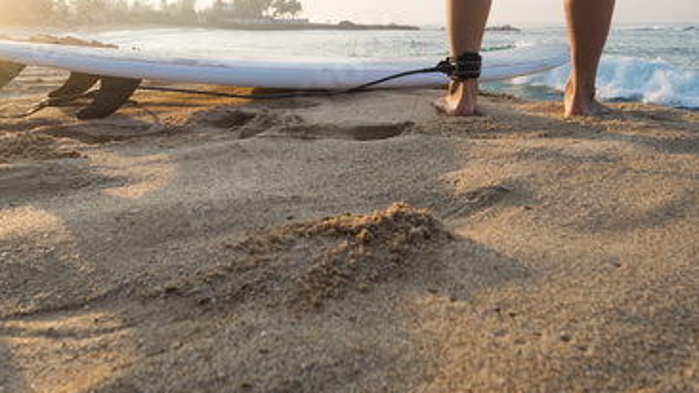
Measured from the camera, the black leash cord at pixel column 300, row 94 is 1.41 metres away.
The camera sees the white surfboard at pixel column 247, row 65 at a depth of 1.49 metres.
